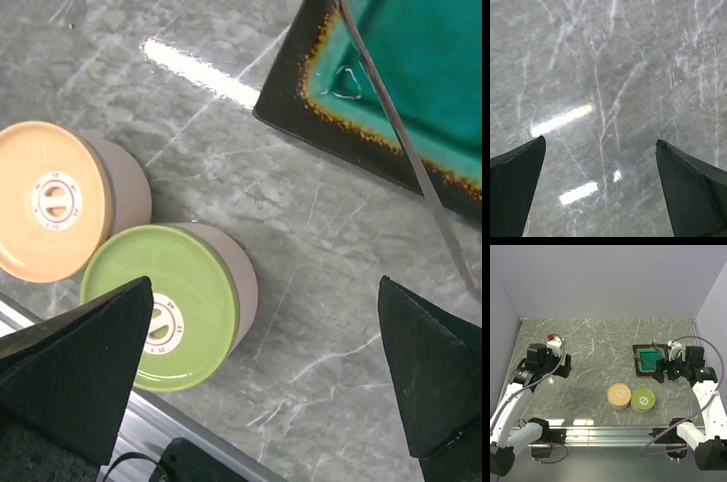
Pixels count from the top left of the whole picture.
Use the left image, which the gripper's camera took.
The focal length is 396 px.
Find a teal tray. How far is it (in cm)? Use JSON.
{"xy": [284, 95], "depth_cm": 28.4}
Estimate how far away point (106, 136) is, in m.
0.34
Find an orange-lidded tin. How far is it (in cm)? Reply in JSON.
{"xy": [40, 201], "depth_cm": 28.3}
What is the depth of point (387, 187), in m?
0.30
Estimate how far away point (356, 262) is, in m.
0.31
